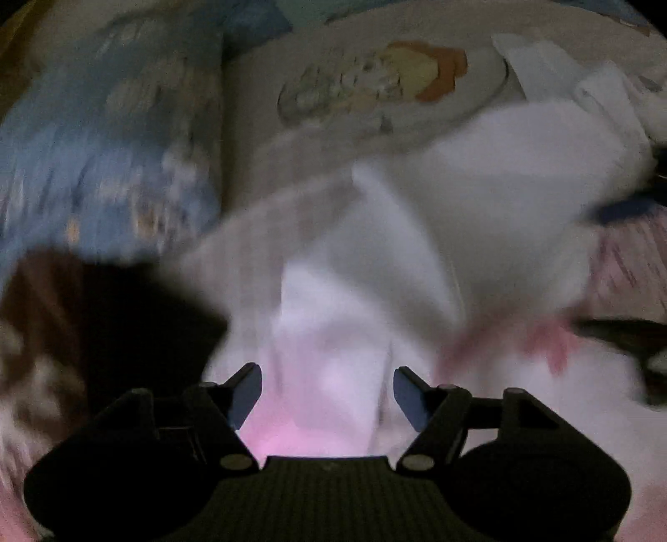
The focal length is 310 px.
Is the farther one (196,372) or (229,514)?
(196,372)

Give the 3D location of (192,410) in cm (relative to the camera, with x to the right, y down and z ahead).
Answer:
(-4.5, 3.4, 8.4)

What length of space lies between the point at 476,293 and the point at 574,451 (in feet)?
0.640

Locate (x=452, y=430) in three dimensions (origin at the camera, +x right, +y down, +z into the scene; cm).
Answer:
(3.0, 3.6, 7.5)

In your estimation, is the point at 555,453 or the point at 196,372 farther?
the point at 196,372

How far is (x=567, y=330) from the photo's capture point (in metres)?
0.189

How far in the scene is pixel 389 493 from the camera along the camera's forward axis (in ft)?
0.169

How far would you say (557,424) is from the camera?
6.7cm

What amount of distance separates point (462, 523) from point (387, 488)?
0.056 ft

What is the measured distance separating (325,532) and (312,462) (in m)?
0.020

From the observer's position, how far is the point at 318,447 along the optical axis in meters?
0.261

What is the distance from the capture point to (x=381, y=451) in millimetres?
237

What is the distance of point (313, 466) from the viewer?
2.38 inches

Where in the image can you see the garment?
(479, 200)

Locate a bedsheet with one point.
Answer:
(258, 138)

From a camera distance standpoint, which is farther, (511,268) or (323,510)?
(511,268)

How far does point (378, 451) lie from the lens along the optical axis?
0.780 ft

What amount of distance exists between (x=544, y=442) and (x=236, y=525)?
0.230 ft

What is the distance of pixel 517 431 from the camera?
2.63 inches
